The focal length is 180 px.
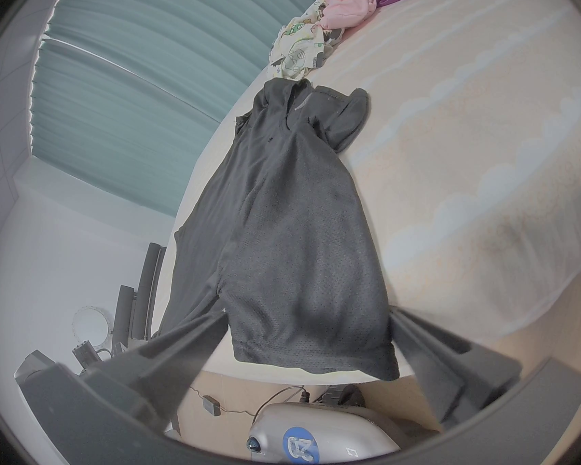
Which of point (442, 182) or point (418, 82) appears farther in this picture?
point (418, 82)

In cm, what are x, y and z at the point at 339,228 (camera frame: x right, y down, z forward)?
(2.9, -0.2, 10.4)

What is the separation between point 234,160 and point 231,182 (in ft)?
0.258

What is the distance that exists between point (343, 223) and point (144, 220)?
2.830 meters

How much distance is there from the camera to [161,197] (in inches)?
82.36

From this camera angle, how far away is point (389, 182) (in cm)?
9.5

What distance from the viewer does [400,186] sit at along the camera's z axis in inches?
3.52

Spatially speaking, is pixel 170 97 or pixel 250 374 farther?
pixel 170 97

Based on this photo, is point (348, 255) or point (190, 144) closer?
point (348, 255)

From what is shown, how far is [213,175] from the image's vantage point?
0.445 metres

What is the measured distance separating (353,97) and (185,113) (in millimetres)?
1849

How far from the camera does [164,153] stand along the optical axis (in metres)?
1.608

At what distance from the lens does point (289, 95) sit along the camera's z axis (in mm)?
244

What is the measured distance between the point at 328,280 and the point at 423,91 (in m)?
0.154

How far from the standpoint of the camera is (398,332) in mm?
67

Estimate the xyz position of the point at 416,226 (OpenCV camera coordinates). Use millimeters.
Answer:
(64, -2, 78)

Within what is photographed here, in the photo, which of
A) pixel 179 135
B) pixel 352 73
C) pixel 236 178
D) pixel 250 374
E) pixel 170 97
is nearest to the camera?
pixel 250 374

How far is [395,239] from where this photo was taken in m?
0.085

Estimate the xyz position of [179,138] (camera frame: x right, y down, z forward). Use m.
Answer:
(-1.159, -0.947, 1.512)

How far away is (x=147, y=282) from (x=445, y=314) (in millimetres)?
2546

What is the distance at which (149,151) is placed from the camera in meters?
1.528

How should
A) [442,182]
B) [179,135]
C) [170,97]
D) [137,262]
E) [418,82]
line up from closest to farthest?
[442,182] → [418,82] → [170,97] → [179,135] → [137,262]

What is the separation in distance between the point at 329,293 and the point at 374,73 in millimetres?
216
